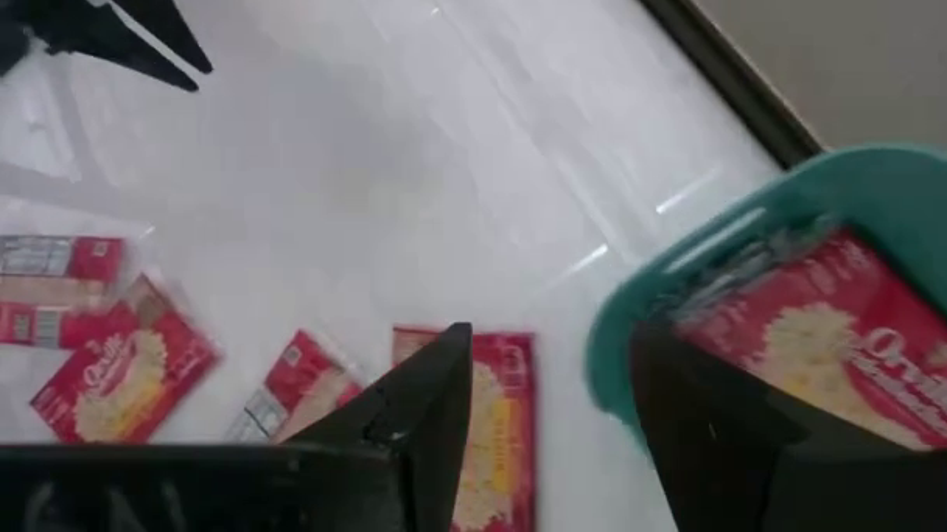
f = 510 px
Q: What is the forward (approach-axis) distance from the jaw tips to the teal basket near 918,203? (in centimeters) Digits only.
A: 12.9
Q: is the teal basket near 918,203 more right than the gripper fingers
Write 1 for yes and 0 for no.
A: 1
